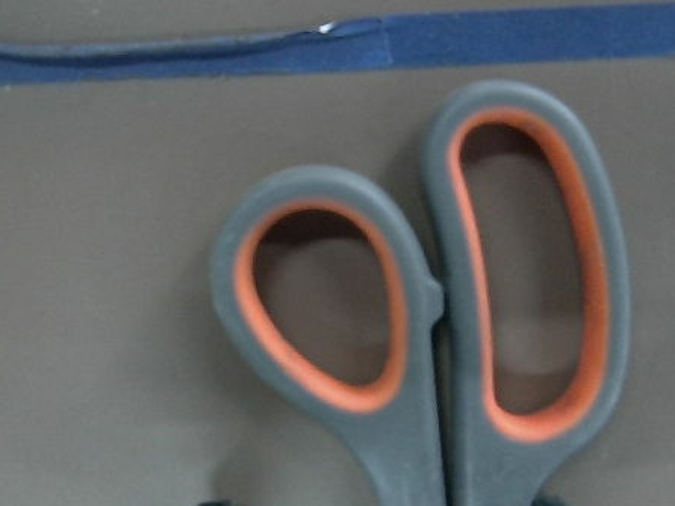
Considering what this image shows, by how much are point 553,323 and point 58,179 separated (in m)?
0.11

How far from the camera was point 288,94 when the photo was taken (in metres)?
0.14

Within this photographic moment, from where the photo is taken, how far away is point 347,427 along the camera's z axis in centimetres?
14.2

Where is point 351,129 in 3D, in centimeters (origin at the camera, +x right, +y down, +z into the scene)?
(0.3, -2.5, 14.2)

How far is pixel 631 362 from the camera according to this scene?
14.8 cm

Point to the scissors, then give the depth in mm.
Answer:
[421, 477], 142 mm

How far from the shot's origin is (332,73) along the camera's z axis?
14.1cm

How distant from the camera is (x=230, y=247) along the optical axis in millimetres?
143

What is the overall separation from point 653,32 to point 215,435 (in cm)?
12.1

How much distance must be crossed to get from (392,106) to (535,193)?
34 mm

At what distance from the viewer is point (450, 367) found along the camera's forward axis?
0.14m

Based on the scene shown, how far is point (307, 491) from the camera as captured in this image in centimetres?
15.2

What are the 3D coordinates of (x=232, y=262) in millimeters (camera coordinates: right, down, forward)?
(-21, 2, 143)

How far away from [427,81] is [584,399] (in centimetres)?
7.3

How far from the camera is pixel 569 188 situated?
14.3cm
